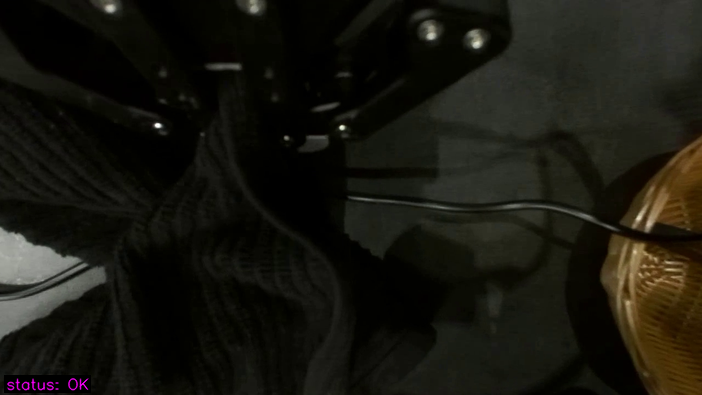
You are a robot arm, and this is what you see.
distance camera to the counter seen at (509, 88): 8.8 inches
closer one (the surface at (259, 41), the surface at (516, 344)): the surface at (259, 41)
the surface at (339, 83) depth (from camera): 4.8 inches
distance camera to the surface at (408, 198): 8.5 inches
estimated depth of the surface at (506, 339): 9.1 inches
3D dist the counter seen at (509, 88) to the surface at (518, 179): 2.0 inches
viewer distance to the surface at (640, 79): 9.3 inches
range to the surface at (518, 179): 8.9 inches
